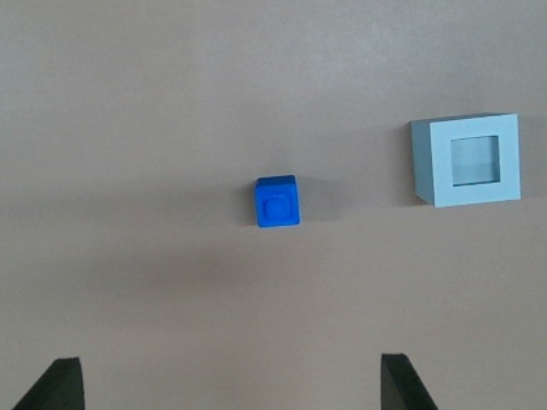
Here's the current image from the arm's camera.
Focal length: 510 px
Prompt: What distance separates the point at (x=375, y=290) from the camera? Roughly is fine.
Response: 0.64 m

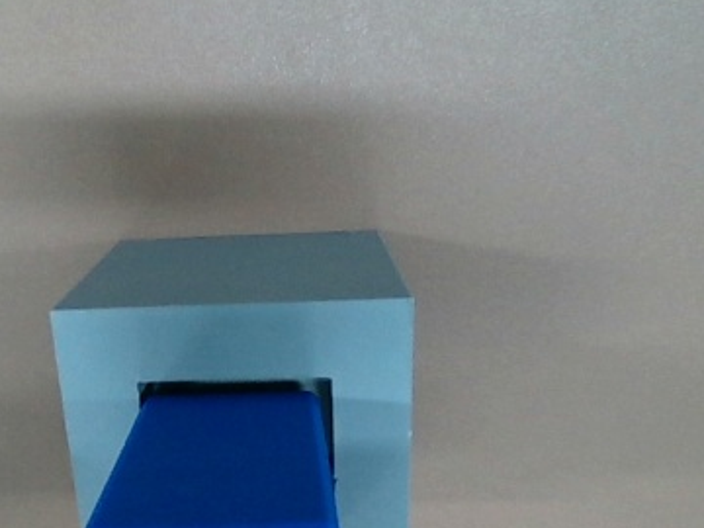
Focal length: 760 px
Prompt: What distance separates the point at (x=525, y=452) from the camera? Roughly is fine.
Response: 0.29 m

